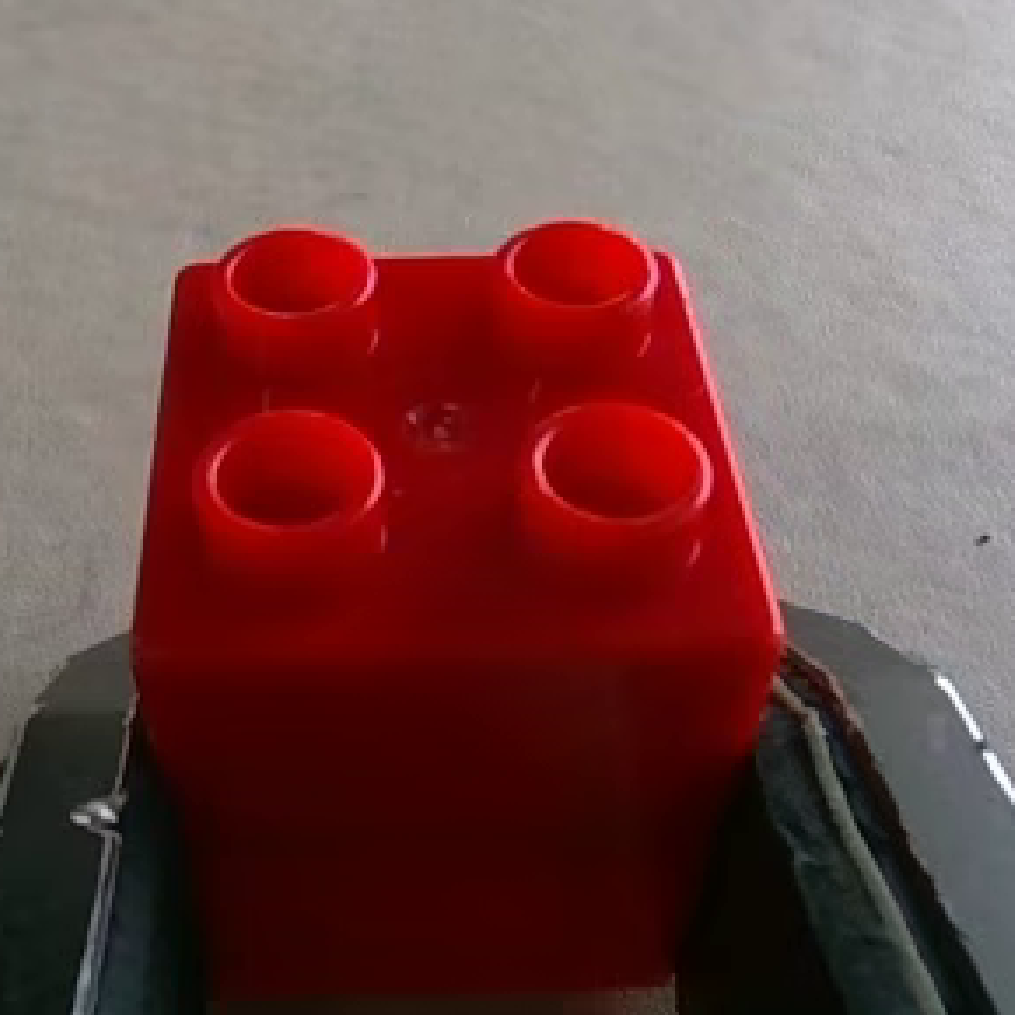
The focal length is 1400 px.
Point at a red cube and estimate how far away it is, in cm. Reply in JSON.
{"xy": [460, 628], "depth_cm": 6.7}
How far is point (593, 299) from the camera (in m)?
0.081
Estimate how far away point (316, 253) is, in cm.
8.4
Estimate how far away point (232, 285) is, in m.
0.082
